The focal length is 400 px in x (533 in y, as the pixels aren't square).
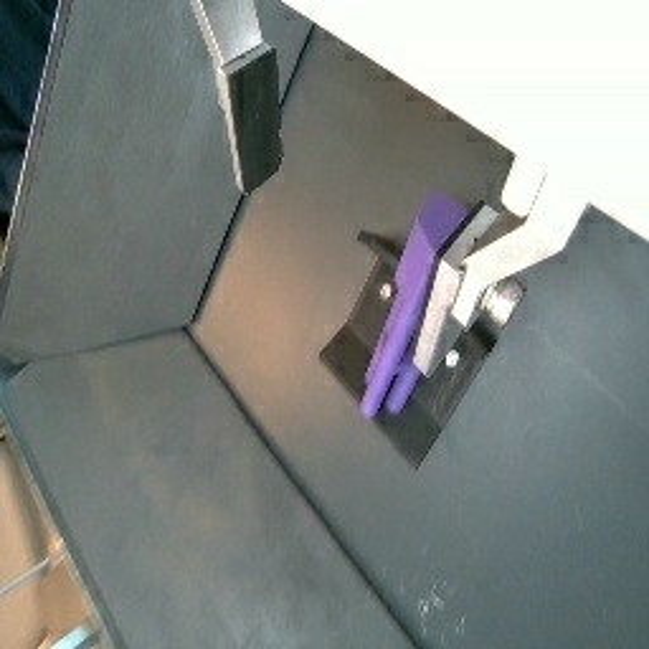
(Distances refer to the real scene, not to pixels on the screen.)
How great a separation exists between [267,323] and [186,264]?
11.6cm

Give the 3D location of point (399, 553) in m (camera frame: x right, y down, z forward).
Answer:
(0.082, 0.173, 0.395)

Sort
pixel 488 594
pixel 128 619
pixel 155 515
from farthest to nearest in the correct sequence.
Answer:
pixel 155 515
pixel 128 619
pixel 488 594

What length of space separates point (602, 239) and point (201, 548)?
0.42 metres

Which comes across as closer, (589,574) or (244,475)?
(589,574)

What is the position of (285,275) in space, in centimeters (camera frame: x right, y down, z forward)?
(-3.6, -4.1, 44.2)

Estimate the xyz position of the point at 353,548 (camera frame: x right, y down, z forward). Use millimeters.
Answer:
(39, 180, 420)

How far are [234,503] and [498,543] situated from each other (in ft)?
0.87

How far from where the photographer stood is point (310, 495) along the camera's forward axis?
17.42 inches

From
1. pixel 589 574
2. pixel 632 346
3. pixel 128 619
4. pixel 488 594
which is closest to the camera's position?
pixel 632 346

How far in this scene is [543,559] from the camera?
1.092 feet

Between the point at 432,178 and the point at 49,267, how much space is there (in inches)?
16.98

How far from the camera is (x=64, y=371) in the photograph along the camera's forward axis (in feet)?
1.62

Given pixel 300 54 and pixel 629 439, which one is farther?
pixel 300 54

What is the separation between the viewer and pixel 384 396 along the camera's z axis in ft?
1.21

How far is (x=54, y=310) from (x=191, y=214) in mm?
195

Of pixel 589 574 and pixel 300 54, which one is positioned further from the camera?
pixel 300 54

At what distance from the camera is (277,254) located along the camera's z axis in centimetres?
44.6

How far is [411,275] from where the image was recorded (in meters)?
0.26

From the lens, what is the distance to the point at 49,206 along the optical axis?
0.43 metres

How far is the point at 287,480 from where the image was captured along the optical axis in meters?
0.44

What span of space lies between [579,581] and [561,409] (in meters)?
0.11

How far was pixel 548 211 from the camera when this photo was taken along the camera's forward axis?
85mm
